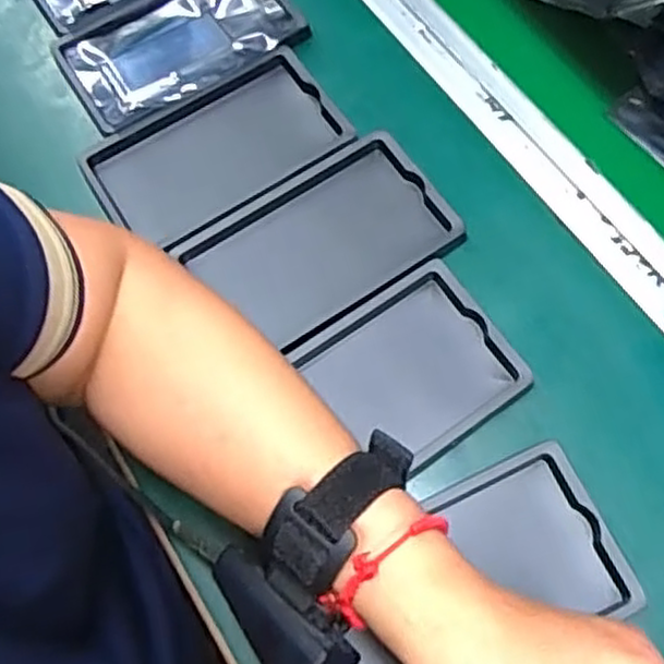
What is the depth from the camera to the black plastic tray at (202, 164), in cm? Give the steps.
Edges: (108, 213), (318, 88)
Physical size across the line of sight ~ 16.1 cm
Size in pixels = sqrt((318 - 108)**2 + (213 - 88)**2) = 244 px
Focal length ~ 780 px
Distance from the camera = focal length * physical size / size in pixels = 780 * 16.1 / 244 = 51.5 cm
